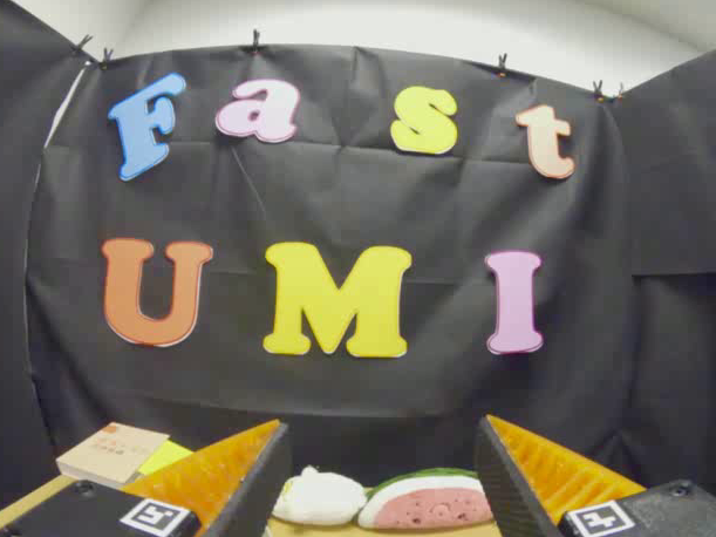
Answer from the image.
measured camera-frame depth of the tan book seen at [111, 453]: 20.3 in
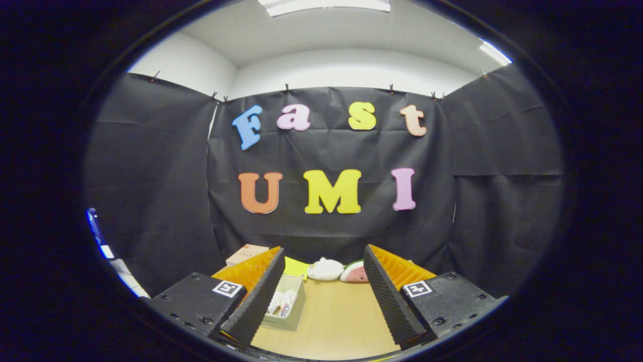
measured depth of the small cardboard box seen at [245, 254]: 25.6 in
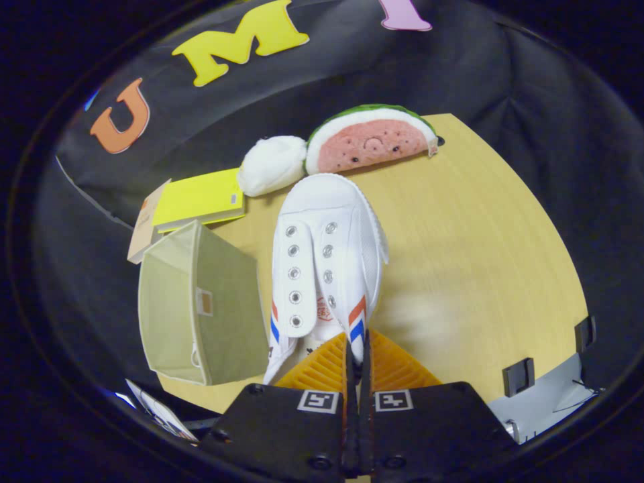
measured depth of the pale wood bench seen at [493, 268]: 7.6 in
